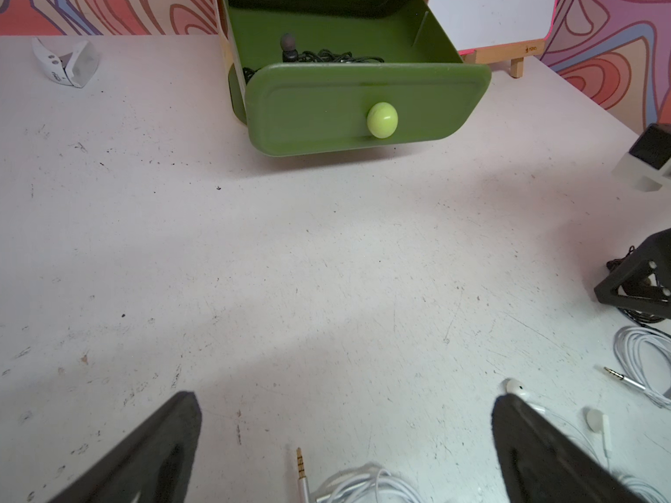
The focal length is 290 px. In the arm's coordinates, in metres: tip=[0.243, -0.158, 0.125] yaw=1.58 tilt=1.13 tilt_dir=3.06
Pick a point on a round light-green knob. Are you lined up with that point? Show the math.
Round light-green knob: pixel (382, 120)
Going straight down, the gripper lands at: (319, 446)
Gap right in the image ≈ 0.025 m
Gap up in the image ≈ 0.185 m
Image right, in the arm's axes = (cos(yaw), sin(yaw)) = (cos(1.58), sin(1.58)) = (-0.009, 1.000)
Image up, in the arm's axes = (-sin(yaw), cos(yaw)) = (-1.000, -0.009)
Move = gap right · image right + gap up · image up = 0.025 · (-0.009, 1.000) + 0.185 · (-1.000, -0.009) = (-0.185, 0.023) m
Goal = tip + move = (0.243, -0.158) + (-0.185, 0.023) = (0.058, -0.135) m
Length of the move = √((-0.185)² + 0.023²) = 0.186 m
Lined up (within 0.02 m)? 0.186 ≥ 0.02, so no
